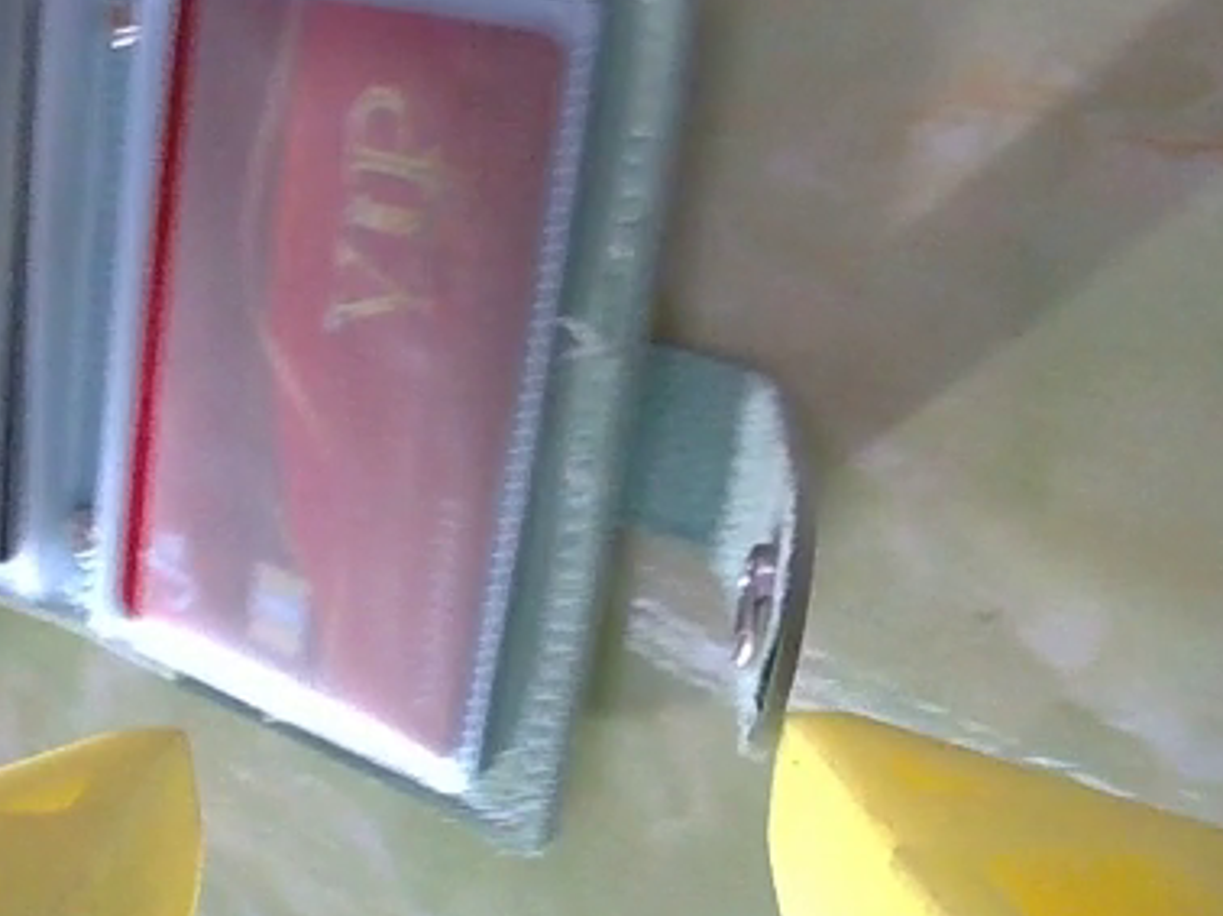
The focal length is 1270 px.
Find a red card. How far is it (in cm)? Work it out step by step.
Location: (357, 315)
Opposite edges: (291, 673), (382, 3)
Span in pixels = sqrt((382 - 291)**2 + (673 - 3)**2) = 676 px
Actual span ~ 8.3 cm
Depth = focal length * actual span / span in pixels = 1270 * 8.3 / 676 = 15.6 cm
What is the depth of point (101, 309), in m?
0.17
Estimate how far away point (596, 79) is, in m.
0.13
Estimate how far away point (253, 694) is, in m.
0.16
